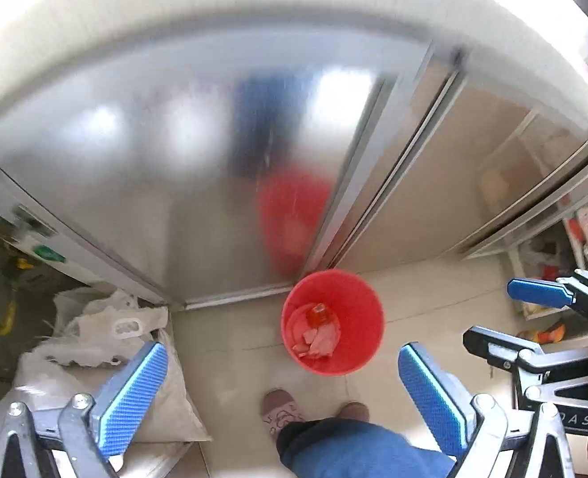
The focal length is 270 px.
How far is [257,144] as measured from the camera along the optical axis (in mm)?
204

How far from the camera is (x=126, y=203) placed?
0.723 ft

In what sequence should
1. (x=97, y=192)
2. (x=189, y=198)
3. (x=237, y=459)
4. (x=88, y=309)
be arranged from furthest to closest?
(x=237, y=459) > (x=88, y=309) > (x=189, y=198) > (x=97, y=192)

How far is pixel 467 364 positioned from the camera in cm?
68.8

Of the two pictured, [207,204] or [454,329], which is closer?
[207,204]

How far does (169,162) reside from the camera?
19.2 centimetres

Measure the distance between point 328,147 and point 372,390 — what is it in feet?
2.231

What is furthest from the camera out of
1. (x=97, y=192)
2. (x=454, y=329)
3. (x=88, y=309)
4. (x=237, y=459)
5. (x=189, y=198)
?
(x=454, y=329)

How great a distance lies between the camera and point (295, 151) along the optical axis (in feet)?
0.732

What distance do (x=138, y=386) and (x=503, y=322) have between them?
110.5 centimetres

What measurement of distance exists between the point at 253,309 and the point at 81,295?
0.450 meters

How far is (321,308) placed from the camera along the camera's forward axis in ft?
2.212

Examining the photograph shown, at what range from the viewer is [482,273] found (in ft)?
2.688

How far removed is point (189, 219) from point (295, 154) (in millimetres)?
142

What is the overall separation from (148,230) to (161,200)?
65 mm

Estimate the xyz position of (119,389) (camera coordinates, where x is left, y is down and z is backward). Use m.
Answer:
(0.055, 0.047, -0.063)

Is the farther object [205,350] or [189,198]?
[205,350]

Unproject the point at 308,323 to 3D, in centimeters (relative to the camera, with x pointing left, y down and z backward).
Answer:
(-3.9, 21.4, -67.2)

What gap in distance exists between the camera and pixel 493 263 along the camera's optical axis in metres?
0.842

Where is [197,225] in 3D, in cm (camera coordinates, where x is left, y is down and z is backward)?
(11.3, -1.7, -30.7)

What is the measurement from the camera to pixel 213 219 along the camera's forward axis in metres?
0.305

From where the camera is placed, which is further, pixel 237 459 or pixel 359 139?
pixel 237 459

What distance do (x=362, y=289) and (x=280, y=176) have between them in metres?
0.381
